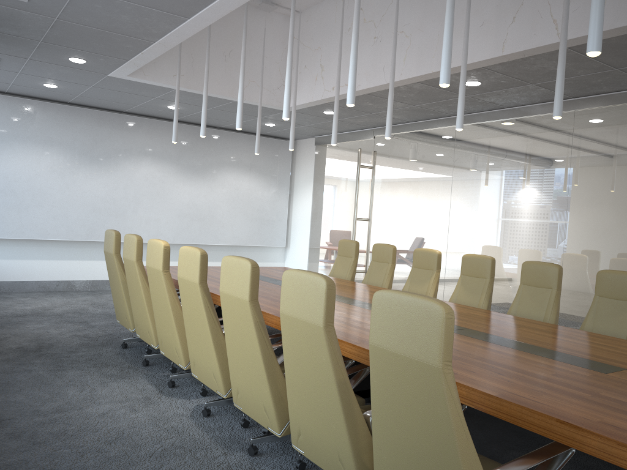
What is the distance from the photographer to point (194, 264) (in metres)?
4.14

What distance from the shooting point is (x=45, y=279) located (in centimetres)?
1006

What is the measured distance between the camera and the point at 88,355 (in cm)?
605

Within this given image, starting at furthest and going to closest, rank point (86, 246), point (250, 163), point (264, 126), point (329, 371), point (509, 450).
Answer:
1. point (250, 163)
2. point (264, 126)
3. point (86, 246)
4. point (509, 450)
5. point (329, 371)

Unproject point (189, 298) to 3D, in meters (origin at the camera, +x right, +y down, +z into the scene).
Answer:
(-0.98, 0.51, 4.30)

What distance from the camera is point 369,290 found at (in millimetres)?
6351

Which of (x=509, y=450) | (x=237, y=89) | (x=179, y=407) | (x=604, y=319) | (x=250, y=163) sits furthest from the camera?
(x=250, y=163)

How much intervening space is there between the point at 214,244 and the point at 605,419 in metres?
9.95

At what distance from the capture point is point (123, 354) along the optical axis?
6173mm

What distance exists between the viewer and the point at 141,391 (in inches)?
196

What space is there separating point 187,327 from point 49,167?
266 inches

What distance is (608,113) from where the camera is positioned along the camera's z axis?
6.81 meters

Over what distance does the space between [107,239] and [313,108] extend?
13.8 ft

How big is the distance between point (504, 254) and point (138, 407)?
18.4ft

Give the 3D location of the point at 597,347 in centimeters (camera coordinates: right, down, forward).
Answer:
(207, 82, 396)

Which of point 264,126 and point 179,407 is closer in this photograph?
point 179,407

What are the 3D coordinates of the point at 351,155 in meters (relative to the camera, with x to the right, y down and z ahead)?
(0.77, -1.61, 11.04)

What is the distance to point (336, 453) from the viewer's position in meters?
2.92

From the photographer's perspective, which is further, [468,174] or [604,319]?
[468,174]

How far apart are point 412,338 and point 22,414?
3510mm

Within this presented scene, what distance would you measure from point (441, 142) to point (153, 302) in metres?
5.78

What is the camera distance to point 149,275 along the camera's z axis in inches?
200

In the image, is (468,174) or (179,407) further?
(468,174)
